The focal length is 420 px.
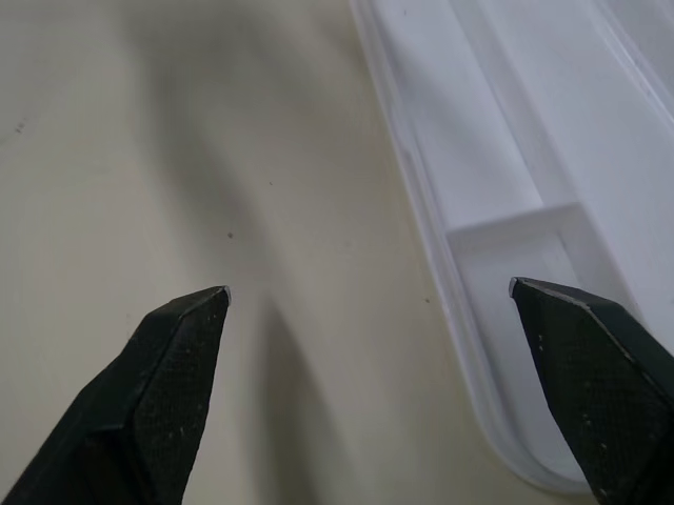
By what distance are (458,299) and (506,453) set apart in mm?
39

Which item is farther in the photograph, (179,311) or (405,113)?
(405,113)

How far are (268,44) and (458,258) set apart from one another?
0.12 metres

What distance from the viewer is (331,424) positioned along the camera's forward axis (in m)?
0.11

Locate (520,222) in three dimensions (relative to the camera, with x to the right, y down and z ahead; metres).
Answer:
(0.057, -0.009, 0.126)

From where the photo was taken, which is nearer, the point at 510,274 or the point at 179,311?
the point at 179,311

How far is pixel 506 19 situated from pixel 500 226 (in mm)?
91

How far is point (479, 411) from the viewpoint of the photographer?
0.340ft

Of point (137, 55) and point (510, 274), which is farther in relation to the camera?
point (137, 55)

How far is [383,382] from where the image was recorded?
0.364 ft

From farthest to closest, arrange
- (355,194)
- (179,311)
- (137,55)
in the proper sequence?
1. (137,55)
2. (355,194)
3. (179,311)

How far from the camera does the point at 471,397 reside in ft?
0.34

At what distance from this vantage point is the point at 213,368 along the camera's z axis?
90mm

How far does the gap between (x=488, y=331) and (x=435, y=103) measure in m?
0.08

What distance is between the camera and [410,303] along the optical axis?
117 millimetres

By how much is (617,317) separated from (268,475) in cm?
8.8

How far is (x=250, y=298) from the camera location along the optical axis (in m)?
0.13

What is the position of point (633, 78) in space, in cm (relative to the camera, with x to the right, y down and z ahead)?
(10.4, -6.0, 14.2)

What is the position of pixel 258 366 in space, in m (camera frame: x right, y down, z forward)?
(-0.021, 0.033, 0.118)

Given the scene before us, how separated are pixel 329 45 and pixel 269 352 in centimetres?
11.7

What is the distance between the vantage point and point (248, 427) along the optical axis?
11.2 centimetres

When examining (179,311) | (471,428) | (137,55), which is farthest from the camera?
(137,55)

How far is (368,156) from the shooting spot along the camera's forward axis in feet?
0.45
